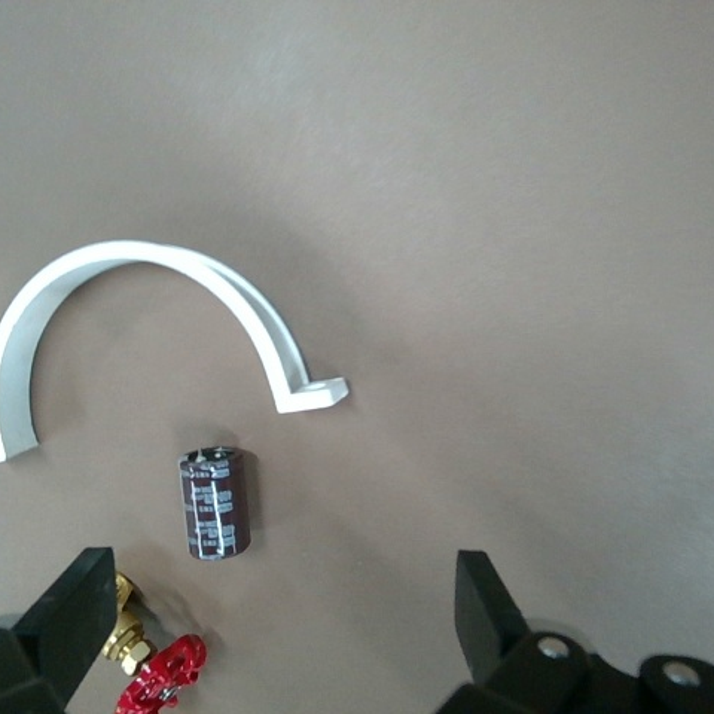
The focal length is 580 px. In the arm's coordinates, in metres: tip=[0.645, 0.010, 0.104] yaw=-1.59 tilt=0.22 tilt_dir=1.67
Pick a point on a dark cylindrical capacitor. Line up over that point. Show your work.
Dark cylindrical capacitor: at (213, 472)
Where the gripper would land: (351, 468)
Gap right in the picture ~ -0.059 m
Gap up in the picture ~ 0.003 m
Picture right, in the arm's axes = (cos(yaw), sin(yaw)) = (cos(-1.59), sin(-1.59)) = (-0.019, -1.000)
Picture up, in the arm's axes = (-sin(yaw), cos(yaw)) = (1.000, -0.019)
Move = gap right * picture right + gap up * picture up = -0.059 * (-0.019, -1.000) + 0.003 * (1.000, -0.019) = (0.004, 0.059) m
Goal = tip + move = (0.645, 0.010) + (0.004, 0.059) = (0.649, 0.069) m
Length of the move = sqrt(0.004**2 + 0.059**2) = 0.059 m
Lined up already (within 0.02 m)? 0.059 >= 0.02, so no
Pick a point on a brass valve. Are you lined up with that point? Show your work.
Brass valve: at (127, 646)
Where the gripper would land: (351, 468)
Gap right in the picture ~ -0.112 m
Gap up in the picture ~ -0.092 m
Picture right, in the arm's axes = (cos(yaw), sin(yaw)) = (cos(-1.59), sin(-1.59)) = (-0.019, -1.000)
Picture up, in the arm's axes = (-sin(yaw), cos(yaw)) = (1.000, -0.019)
Move = gap right * picture right + gap up * picture up = -0.112 * (-0.019, -1.000) + (-0.092) * (1.000, -0.019) = (-0.090, 0.114) m
Goal = tip + move = (0.645, 0.010) + (-0.090, 0.114) = (0.555, 0.124) m
Length of the move = sqrt((-0.090)**2 + 0.114**2) = 0.145 m
Lined up (within 0.02 m)? 0.145 >= 0.02, so no
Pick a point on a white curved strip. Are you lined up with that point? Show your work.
White curved strip: at (30, 311)
Where the gripper would land: (351, 468)
Gap right in the picture ~ -0.156 m
Gap up in the picture ~ 0.077 m
Picture right, in the arm's axes = (cos(yaw), sin(yaw)) = (cos(-1.59), sin(-1.59)) = (-0.019, -1.000)
Picture up, in the arm's axes = (-sin(yaw), cos(yaw)) = (1.000, -0.019)
Move = gap right * picture right + gap up * picture up = -0.156 * (-0.019, -1.000) + 0.077 * (1.000, -0.019) = (0.080, 0.155) m
Goal = tip + move = (0.645, 0.010) + (0.080, 0.155) = (0.725, 0.165) m
Length of the move = sqrt(0.080**2 + 0.155**2) = 0.174 m
Lined up (within 0.02 m)? 0.174 >= 0.02, so no
